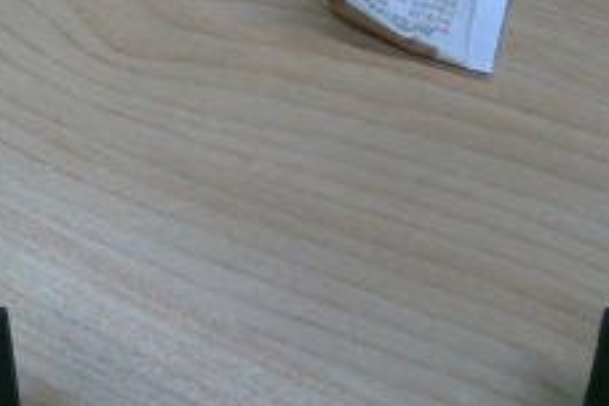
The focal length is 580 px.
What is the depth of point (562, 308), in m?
0.107
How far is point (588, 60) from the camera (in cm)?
13.5
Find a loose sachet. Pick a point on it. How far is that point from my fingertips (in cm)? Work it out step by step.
Where the fingertips would meet: pixel (293, 324), depth ~ 11.2 cm
Loose sachet: pixel (423, 4), depth ~ 13.6 cm
Ahead = object depth - fingertip depth = 13.6 - 11.2 = 2.4 cm
Right of the fingertips ~ 3.2 cm
Down from the fingertips ~ -7.4 cm
Straight-line distance = sqrt(ahead**2 + right**2 + down**2) = sqrt(2.4**2 + 3.2**2 + (-7.4)**2) = 8.4 cm
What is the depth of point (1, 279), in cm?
11.0
